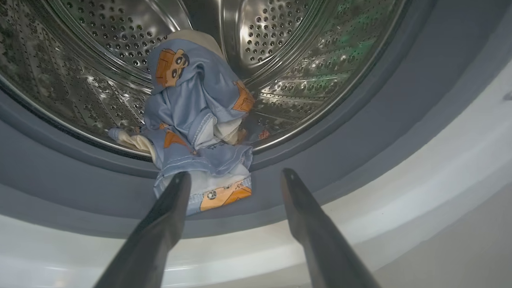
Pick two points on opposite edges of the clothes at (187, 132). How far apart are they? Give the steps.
Real size: about 12.8 cm
Edges: (152, 159), (246, 87)
Size in the image = sqrt((246 - 152)^2 + (159 - 87)^2) = 118 px
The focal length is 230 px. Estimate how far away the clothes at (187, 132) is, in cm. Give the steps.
Distance = focal length * real size / size in the image = 230 * 12.8 / 118 = 24.9 cm
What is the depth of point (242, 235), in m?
0.212
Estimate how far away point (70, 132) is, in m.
0.205
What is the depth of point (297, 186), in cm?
8.9
